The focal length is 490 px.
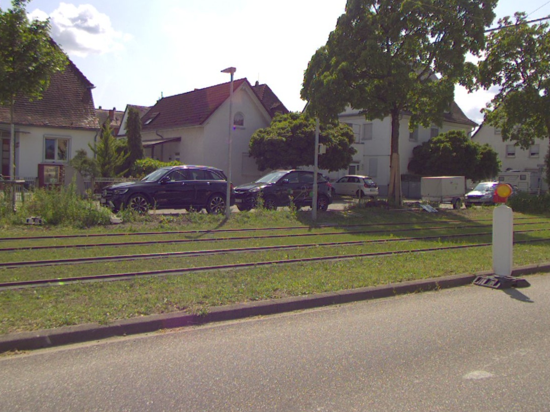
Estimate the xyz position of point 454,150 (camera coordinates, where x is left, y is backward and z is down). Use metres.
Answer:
(-13.69, -39.65, -4.17)

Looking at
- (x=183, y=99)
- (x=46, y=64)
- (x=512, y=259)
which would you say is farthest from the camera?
(x=183, y=99)

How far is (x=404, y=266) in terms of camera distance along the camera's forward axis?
8852 mm

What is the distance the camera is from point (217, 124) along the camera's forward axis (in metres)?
32.7

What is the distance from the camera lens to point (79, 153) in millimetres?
22157

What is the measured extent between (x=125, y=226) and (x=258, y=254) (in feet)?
16.3

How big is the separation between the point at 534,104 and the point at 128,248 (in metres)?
29.7

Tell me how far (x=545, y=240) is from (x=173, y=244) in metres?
9.70

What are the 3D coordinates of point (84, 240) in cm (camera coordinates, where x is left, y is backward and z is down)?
(428, -1064, 76)

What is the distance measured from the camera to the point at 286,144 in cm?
3001

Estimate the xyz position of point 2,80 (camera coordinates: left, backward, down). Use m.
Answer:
(7.30, -12.34, -3.22)

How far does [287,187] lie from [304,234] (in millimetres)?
6239

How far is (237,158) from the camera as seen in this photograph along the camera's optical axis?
3393cm

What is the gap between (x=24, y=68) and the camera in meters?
12.3

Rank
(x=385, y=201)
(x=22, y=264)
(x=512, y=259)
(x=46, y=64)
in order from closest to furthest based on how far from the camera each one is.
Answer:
(x=22, y=264)
(x=512, y=259)
(x=46, y=64)
(x=385, y=201)

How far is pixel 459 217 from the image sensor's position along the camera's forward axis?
21.0m

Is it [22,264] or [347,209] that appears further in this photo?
[347,209]

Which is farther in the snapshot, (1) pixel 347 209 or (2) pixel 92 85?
(2) pixel 92 85

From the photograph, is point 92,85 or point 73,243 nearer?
point 73,243

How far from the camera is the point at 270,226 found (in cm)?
1482

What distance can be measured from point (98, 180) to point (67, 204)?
9448mm

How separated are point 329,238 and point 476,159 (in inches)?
1318

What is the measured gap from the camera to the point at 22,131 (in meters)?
24.6
